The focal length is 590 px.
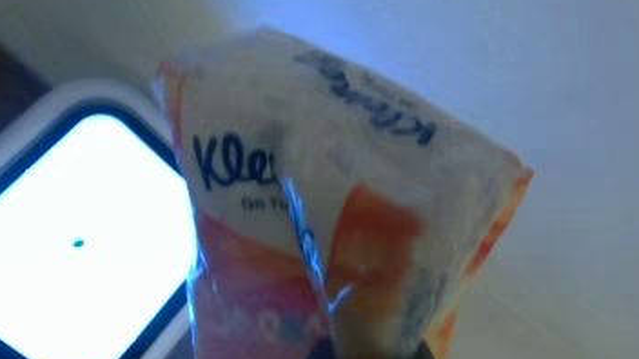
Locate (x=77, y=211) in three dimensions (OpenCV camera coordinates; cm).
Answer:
(-8.1, 1.0, 20.5)

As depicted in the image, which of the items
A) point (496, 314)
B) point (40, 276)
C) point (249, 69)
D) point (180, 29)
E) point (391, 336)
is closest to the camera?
point (391, 336)

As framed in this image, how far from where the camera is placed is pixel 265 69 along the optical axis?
0.105m

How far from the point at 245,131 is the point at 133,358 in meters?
0.138

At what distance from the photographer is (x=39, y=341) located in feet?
0.644

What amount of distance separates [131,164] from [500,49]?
0.438 ft

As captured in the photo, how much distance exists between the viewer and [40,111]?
0.203 metres

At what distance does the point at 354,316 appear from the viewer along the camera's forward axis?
8.4cm

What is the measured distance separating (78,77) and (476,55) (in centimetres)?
19.4

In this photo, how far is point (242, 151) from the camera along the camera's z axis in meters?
0.102

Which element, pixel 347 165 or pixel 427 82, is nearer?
pixel 347 165

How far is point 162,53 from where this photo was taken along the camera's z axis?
0.256m

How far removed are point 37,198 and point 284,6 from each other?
0.106m

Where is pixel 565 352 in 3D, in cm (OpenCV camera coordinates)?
(12.6, 8.9, 29.6)

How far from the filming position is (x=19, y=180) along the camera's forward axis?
19.9 centimetres

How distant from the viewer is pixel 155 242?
0.708ft

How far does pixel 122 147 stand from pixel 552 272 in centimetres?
18.6

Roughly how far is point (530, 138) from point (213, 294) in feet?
0.464

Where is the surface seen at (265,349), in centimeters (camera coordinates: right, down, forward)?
(-1.0, 3.1, 11.1)

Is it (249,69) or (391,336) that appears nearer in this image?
(391,336)

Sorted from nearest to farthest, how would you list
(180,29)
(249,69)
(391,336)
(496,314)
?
(391,336) → (249,69) → (180,29) → (496,314)

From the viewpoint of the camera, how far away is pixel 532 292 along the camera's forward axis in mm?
273

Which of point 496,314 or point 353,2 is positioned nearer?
point 353,2
